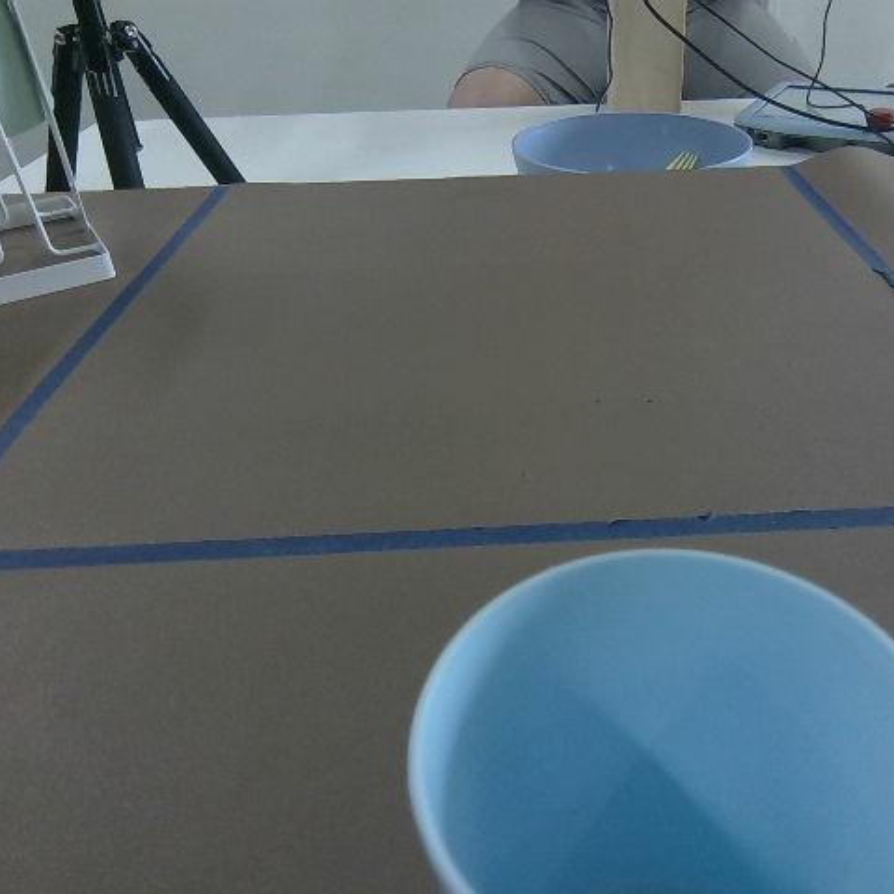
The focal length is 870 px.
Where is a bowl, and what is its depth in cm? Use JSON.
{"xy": [604, 140], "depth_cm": 78.2}
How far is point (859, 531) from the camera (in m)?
0.290
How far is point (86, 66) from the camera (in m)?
0.693
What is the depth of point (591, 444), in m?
0.336
